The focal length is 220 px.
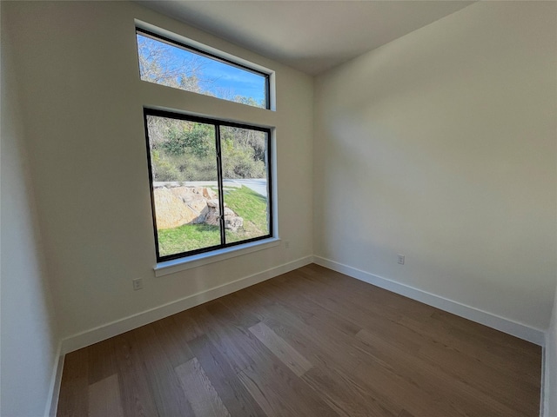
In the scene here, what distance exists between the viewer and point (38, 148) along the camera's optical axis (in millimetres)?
1554

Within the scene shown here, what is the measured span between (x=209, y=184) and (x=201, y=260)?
33.4 inches

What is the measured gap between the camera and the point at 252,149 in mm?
2869

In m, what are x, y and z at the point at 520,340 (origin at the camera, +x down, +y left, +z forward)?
(1.11, -2.03, 1.84)

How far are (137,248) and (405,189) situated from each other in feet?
9.24

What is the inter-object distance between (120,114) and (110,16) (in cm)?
75

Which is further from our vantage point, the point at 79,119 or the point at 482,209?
the point at 482,209

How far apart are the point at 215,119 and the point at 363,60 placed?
1.93m

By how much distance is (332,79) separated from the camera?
302cm

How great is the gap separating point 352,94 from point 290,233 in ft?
6.71

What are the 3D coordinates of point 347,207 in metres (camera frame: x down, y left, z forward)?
(-0.02, -0.96, 3.04)

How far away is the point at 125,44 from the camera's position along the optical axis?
1.82 metres

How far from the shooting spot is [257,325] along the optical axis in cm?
208

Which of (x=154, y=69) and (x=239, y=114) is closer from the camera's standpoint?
(x=154, y=69)

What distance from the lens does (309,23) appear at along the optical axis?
6.88ft

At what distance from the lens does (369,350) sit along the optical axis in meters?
1.76

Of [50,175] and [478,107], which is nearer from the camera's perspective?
[50,175]

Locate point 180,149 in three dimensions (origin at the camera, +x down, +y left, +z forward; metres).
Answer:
(-0.61, 1.02, 2.28)

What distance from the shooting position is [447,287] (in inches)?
88.5

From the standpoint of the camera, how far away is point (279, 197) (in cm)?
308

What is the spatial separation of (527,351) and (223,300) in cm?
271

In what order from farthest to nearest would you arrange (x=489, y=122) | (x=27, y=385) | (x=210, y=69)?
1. (x=210, y=69)
2. (x=489, y=122)
3. (x=27, y=385)

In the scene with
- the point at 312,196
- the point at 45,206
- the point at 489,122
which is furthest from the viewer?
the point at 312,196
